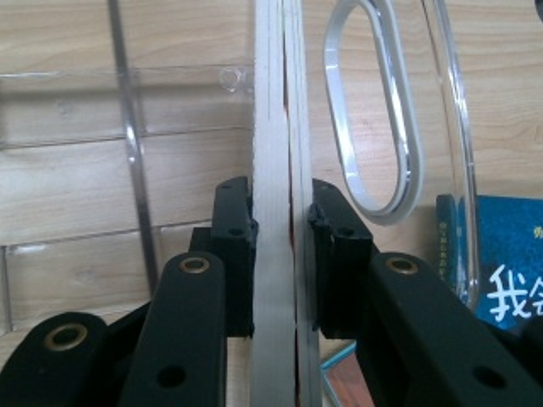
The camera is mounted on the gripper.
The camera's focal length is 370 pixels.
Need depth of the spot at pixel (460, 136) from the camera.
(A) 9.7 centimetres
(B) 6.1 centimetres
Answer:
A
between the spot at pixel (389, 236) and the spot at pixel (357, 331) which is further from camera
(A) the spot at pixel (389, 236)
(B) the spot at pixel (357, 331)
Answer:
A
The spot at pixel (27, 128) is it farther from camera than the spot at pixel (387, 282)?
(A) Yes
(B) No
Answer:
A
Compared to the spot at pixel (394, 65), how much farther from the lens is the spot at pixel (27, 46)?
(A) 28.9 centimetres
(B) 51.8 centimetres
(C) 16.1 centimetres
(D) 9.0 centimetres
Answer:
D
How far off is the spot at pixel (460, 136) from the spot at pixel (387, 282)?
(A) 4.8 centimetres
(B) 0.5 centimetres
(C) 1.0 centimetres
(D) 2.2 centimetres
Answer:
A
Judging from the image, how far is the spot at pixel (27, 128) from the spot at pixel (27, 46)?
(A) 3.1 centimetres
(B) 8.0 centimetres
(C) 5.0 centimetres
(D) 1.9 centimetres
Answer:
C
